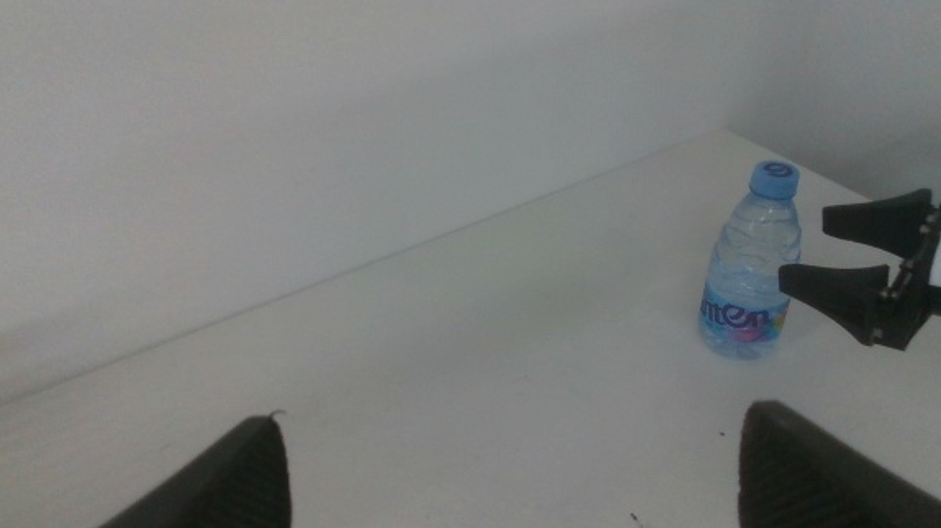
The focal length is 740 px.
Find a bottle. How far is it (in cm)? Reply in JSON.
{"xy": [758, 245], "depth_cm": 53.2}
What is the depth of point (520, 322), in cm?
64.6
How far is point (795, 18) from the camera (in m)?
0.877
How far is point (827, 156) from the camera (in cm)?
98.8
